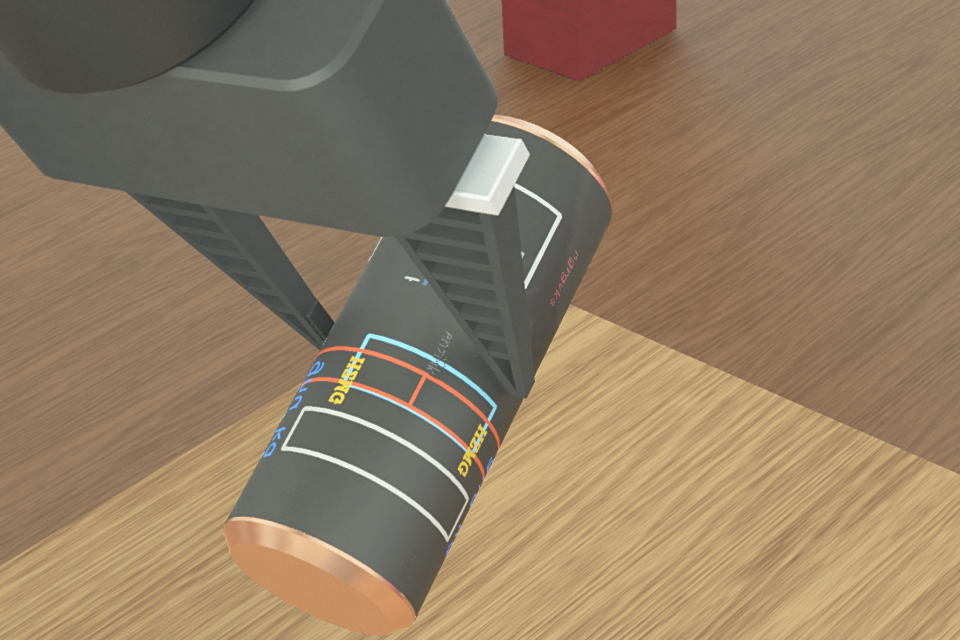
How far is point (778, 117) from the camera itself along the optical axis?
10.138 feet

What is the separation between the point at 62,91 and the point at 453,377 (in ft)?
0.46

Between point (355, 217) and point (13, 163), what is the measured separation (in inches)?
109.55

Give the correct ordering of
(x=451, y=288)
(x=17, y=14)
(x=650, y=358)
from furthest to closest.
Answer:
(x=650, y=358) > (x=451, y=288) > (x=17, y=14)

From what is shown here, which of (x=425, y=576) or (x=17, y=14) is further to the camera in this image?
(x=425, y=576)

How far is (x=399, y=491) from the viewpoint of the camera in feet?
1.55

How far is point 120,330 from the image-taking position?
2.65 meters

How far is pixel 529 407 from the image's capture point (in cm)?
100.2

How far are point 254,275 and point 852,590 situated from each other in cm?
45.3

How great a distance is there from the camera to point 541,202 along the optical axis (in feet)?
1.67

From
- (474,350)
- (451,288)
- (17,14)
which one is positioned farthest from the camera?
(474,350)

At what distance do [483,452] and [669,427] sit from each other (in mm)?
498

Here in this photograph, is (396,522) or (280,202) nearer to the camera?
(280,202)

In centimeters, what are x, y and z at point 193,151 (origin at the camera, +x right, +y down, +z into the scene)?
(-6.0, -3.5, 40.8)

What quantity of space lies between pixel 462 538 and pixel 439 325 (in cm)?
43.8

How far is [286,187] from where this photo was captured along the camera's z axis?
0.40 meters

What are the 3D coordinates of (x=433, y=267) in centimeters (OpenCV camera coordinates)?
(-1.1, -1.2, 45.2)

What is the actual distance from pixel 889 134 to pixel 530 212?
2607mm

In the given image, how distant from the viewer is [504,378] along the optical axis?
48.9cm

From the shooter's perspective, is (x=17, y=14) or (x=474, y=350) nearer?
(x=17, y=14)

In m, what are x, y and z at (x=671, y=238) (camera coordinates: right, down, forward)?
(0.273, -0.116, 2.791)

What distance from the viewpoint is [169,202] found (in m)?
0.48

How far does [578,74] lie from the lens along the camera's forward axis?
3.22 meters
